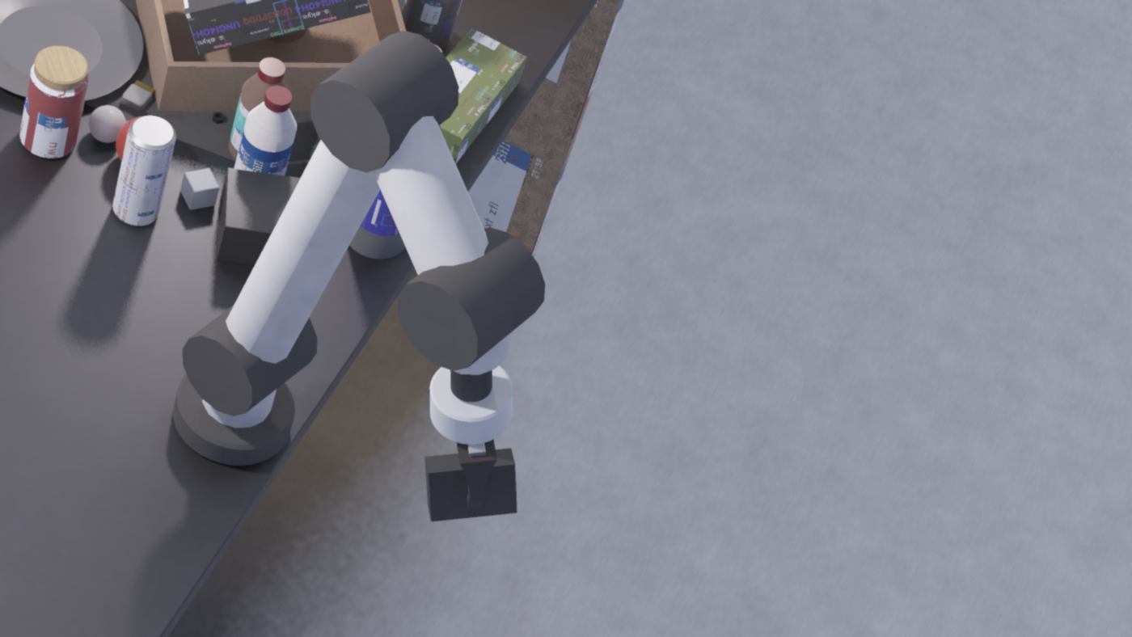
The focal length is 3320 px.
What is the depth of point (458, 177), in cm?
319.1
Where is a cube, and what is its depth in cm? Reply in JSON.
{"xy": [200, 188], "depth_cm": 380.5}
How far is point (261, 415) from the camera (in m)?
3.586
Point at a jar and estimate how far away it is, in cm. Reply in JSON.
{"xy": [54, 102], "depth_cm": 374.7}
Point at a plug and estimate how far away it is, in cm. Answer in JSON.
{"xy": [137, 95], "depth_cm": 390.4}
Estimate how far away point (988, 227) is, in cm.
521.7
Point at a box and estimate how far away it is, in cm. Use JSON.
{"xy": [455, 487], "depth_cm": 341.1}
